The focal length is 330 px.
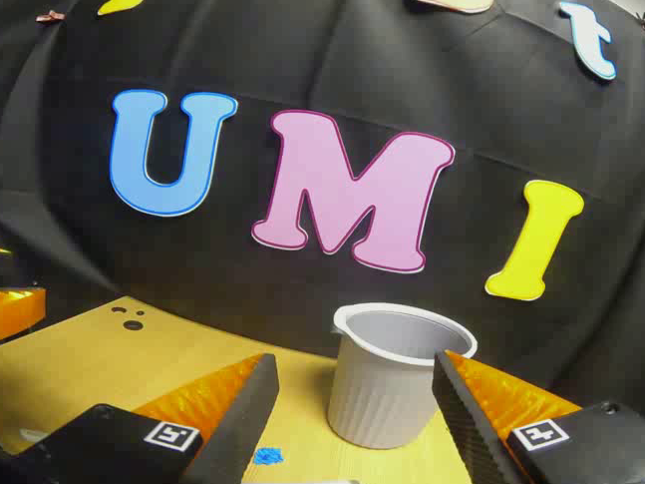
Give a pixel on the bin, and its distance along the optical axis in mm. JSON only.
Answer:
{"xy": [394, 381], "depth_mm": 372}

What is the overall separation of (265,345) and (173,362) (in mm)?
240

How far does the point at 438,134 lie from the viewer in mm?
558

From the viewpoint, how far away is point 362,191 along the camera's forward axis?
602 millimetres

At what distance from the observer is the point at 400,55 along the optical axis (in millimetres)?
526

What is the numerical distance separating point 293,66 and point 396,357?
0.624 metres

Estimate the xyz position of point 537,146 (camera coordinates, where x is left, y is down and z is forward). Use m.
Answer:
(-0.451, -0.224, 0.532)

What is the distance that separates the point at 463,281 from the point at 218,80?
2.385 ft

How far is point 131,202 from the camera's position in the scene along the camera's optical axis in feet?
2.199

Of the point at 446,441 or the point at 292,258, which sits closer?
the point at 446,441

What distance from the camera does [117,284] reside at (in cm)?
75.3

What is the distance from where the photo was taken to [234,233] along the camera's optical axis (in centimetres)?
67.0

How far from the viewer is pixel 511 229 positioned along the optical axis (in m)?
0.586

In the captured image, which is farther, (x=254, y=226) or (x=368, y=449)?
(x=254, y=226)

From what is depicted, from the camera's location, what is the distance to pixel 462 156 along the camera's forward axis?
56.3 cm

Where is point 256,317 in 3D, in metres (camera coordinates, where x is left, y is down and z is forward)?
(0.156, 0.202, 0.721)

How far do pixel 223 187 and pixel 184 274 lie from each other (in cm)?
26.2

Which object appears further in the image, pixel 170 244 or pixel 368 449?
pixel 170 244
